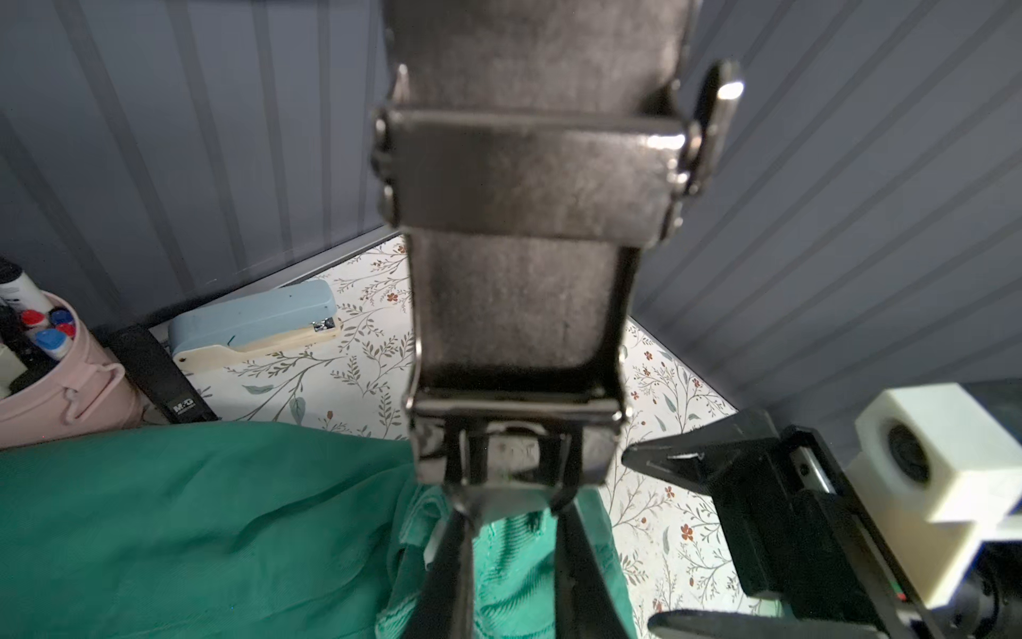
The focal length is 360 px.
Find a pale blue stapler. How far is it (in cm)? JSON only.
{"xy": [232, 331], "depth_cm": 35.3}
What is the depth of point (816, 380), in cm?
59.3
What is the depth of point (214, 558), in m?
0.278
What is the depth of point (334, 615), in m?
0.292
